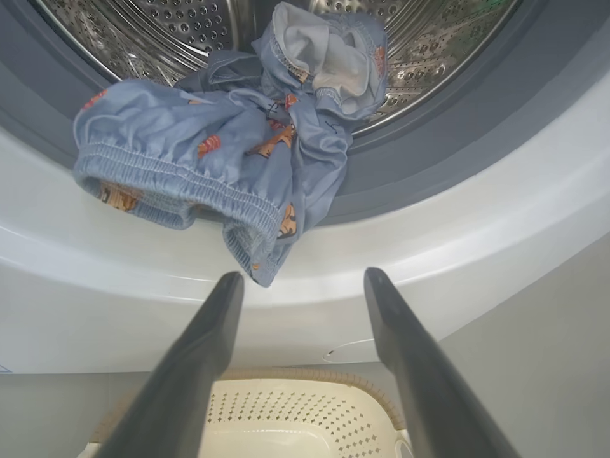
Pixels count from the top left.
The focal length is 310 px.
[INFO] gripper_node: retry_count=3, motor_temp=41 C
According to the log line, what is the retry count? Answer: 3 retries
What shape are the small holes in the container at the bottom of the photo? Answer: Small and round
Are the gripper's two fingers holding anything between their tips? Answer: No, nothing is between them.
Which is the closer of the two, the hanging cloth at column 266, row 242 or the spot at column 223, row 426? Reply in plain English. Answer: The hanging cloth at column 266, row 242 is in front.
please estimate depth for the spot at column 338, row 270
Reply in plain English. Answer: 27.4 cm from the camera.
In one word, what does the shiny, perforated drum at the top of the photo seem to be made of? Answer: Metal
